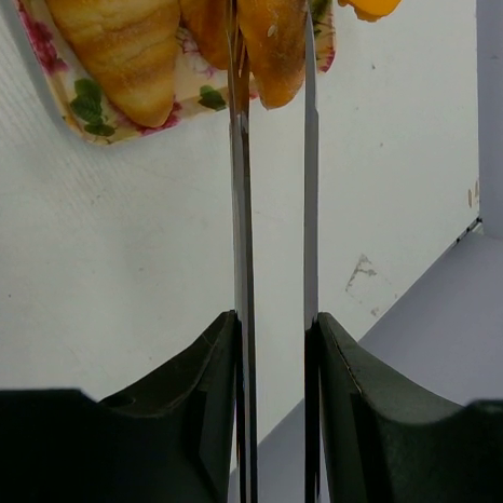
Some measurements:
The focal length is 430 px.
> left or right: which way does the fake bread at x=273, y=44 go to reach the tray at x=71, y=120?
1: left 2: right
1
> Please state whether the fake bread at x=273, y=44 is down or up from the tray at x=71, y=120 in the image frame.
1: up 2: down
1
> Hey, if I nudge the gripper 200 mm forward, are the fingertips going to end up past the fake bread at x=273, y=44?
1: No 2: Yes
2
